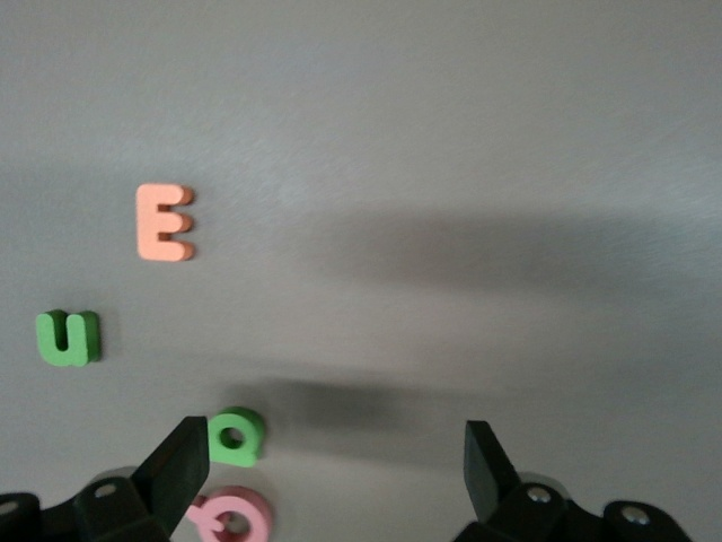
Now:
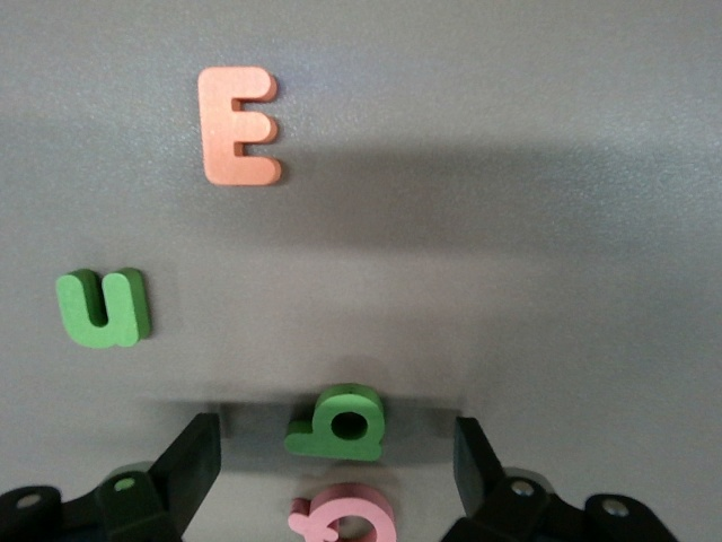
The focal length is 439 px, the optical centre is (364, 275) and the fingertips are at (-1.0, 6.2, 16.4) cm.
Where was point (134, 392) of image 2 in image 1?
[84, 401]
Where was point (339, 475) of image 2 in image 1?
[228, 478]
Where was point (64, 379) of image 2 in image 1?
[37, 388]
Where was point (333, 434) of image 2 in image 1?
[220, 444]
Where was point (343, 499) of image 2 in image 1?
[227, 497]
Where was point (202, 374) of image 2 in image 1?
[134, 390]
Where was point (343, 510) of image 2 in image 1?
[227, 506]
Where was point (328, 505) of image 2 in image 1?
[216, 501]
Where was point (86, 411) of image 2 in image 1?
[50, 413]
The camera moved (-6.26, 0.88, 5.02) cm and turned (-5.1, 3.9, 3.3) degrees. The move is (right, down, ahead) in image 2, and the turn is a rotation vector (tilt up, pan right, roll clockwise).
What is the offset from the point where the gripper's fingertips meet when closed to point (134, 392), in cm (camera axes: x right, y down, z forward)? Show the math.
Match in image 1: (84, 401)
Lens distortion: small
With the camera's turn undone = (84, 401) rotated by (5.1, -3.9, -3.3) degrees = (54, 381)
Disparity in x = 54 − 134 = -80 px
Pixels from centre = 54 − 364 = -310 px
Depth = (focal length × move right − pixels from centre × move ahead) ÷ disparity = (439 × (-6.26) − (-310) × 5.02) ÷ (-80) = (-2748.14 − (-1556.2)) ÷ (-80) = -1191.94 ÷ (-80) = 14.9 cm
Right of the camera = (x − centre x) × depth ÷ focal length = (134 − 364) × 14.9 ÷ 439 = -7.8 cm
Down from the camera = (y − centre y) × depth ÷ focal length = (392 − 275) × 14.9 ÷ 439 = 4.0 cm
From the fingertips = (right, down, depth) − fingertips = (-7.8, 4.0, 14.9) − (-1.0, 6.2, 16.4) = (-6.8, -2.2, -1.5) cm
Between the fingers? no
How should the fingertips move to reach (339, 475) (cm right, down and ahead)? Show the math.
Match in image 1: (228, 478)
Lens distortion: small
With the camera's turn undone = (228, 478) rotated by (5.1, -3.9, -3.3) degrees = (211, 444)
Disparity in x = 211 − 339 = -128 px
Pixels from centre = 211 − 364 = -153 px
Depth = (focal length × move right − pixels from centre × move ahead) ÷ disparity = (439 × (-6.26) − (-153) × 5.02) ÷ (-128) = (-2748.14 − (-768.06)) ÷ (-128) = -1980.08 ÷ (-128) = 15.5 cm
Right of the camera = (x − centre x) × depth ÷ focal length = (339 − 364) × 15.5 ÷ 439 = -0.9 cm
Down from the camera = (y − centre y) × depth ÷ focal length = (475 − 275) × 15.5 ÷ 439 = 7.1 cm
From the fingertips = (right, down, depth) − fingertips = (-0.9, 7.1, 15.5) − (-1.0, 6.2, 16.4) = (0.1, 0.9, -0.9) cm
Between the fingers? yes
